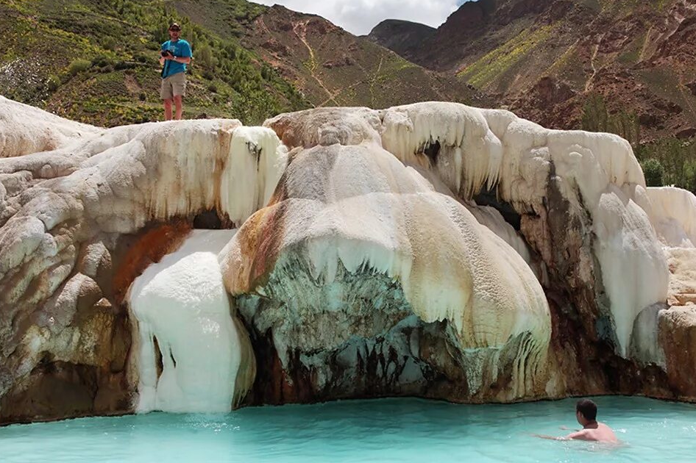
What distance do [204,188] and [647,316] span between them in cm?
705

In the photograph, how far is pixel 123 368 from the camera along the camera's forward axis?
10050mm

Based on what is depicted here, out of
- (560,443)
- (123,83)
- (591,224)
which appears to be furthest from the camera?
(123,83)

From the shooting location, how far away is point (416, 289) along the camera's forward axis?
9.63m

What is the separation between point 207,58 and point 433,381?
207ft

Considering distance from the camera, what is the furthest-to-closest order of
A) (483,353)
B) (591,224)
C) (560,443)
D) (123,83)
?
1. (123,83)
2. (591,224)
3. (483,353)
4. (560,443)

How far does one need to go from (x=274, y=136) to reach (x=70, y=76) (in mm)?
43549

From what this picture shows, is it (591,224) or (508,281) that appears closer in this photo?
(508,281)

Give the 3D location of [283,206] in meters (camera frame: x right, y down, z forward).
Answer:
(-0.86, -0.33, 10.03)

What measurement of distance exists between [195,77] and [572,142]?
1992 inches

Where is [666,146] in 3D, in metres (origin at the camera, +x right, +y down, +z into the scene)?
(25.87, -6.91, 60.50)

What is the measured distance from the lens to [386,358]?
11.6 metres

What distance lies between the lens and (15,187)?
10525mm

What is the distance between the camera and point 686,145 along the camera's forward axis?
7116cm

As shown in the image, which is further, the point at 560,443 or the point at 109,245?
the point at 109,245

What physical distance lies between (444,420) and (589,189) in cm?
484

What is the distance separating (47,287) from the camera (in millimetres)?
9861

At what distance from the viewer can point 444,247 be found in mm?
9827

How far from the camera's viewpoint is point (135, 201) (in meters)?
11.1

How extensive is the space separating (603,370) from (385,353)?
3489mm

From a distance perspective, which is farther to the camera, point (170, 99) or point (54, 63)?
point (54, 63)

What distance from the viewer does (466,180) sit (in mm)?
12045

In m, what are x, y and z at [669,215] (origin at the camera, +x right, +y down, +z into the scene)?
(6.44, -0.32, 14.96)
